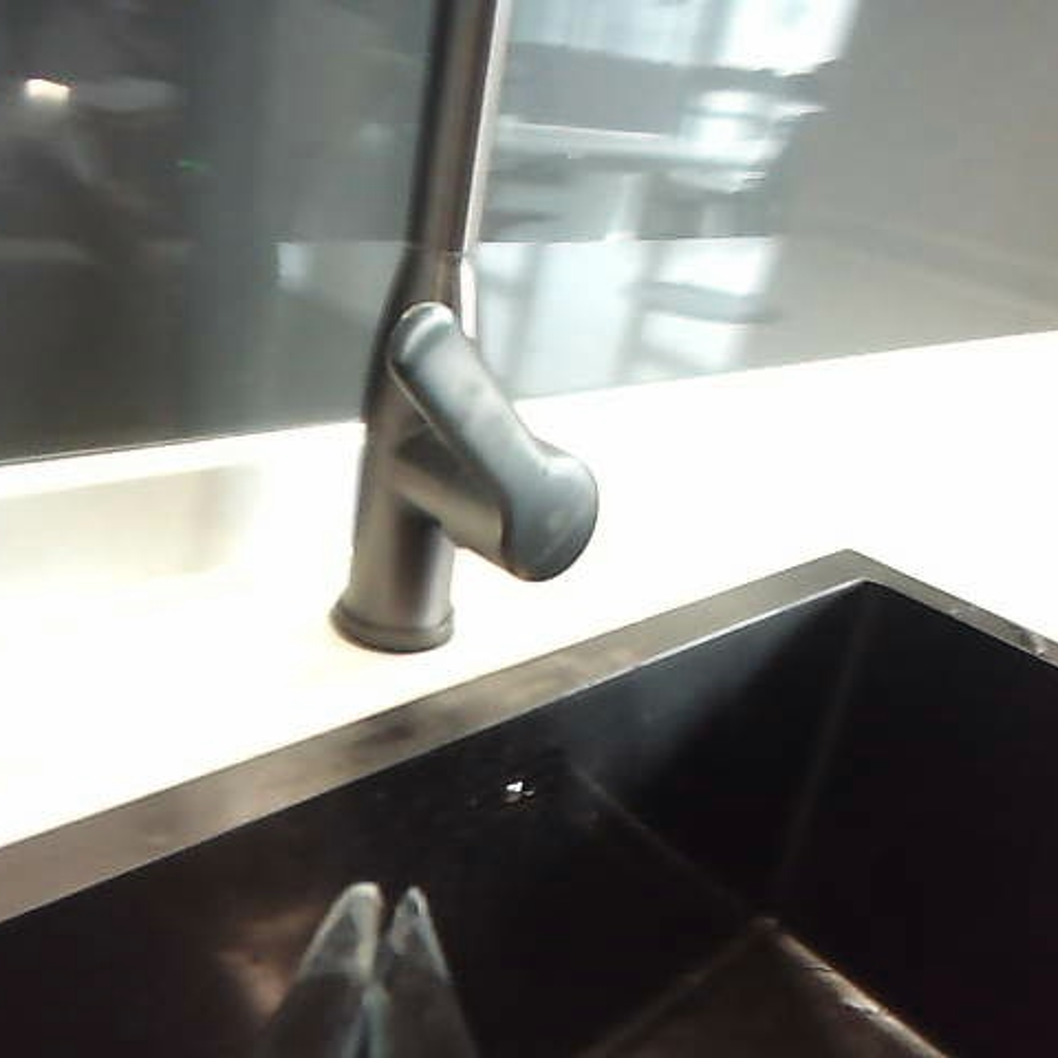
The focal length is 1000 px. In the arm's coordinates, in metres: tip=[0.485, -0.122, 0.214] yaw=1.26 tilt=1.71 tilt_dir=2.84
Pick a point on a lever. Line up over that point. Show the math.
Lever: pixel (488, 452)
Going straight down, the gripper lands: below the image
Gap right in the image ≈ 0.011 m
Gap up in the image ≈ 0.195 m
Image right, in the arm's axes = (cos(yaw), sin(yaw)) = (cos(1.26), sin(1.26)) = (0.306, 0.952)
Image up, in the arm's axes = (-sin(yaw), cos(yaw)) = (-0.952, 0.306)
Move = gap right · image right + gap up · image up = 0.011 · (0.306, 0.952) + 0.195 · (-0.952, 0.306) = (-0.182, 0.070) m
Goal = tip + move = (0.485, -0.122) + (-0.182, 0.070) = (0.303, -0.052) m
Length of the move = √((-0.182)² + 0.070²) = 0.195 m
Lined up before the move (within 0.02 m)? 0.195 ≥ 0.02, so no
